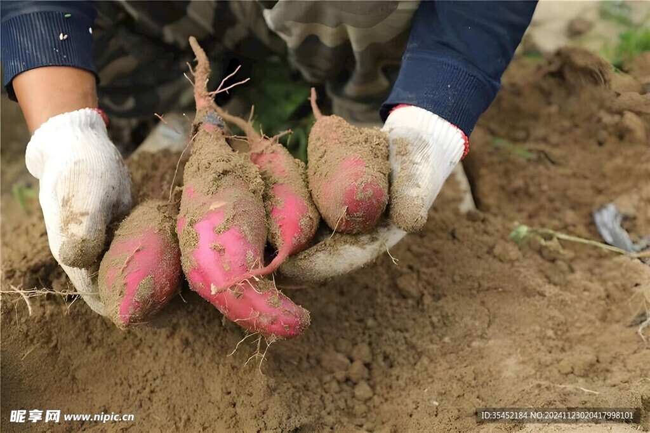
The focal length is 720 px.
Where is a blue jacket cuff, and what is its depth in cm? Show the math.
Position in the image: (441, 90)
Edges: (397, 79), (490, 102)
Span in pixels = √((490 - 397)² + (102 - 79)²) = 96 px
True span ≈ 9.2 cm
Distance from the camera = focal length · true span / span in pixels = 720 · 9.2 / 96 = 69.0 cm
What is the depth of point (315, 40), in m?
0.84
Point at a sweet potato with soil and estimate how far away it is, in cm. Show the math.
Position in the image: (228, 225)
Edges: (190, 37), (254, 331)
Span in pixels = √((254 - 190)² + (331 - 37)²) = 301 px
True span ≈ 24.8 cm
Distance from the camera = focal length · true span / span in pixels = 720 · 24.8 / 301 = 59.3 cm
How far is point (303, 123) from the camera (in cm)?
97.6
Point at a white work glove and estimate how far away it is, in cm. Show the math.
Position in the image: (77, 188)
Edges: (73, 112), (92, 307)
Span in pixels = √((92 - 73)² + (307 - 112)²) = 196 px
True span ≈ 17.2 cm
Distance from the camera = focal length · true span / span in pixels = 720 · 17.2 / 196 = 63.2 cm
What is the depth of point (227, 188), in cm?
61.5
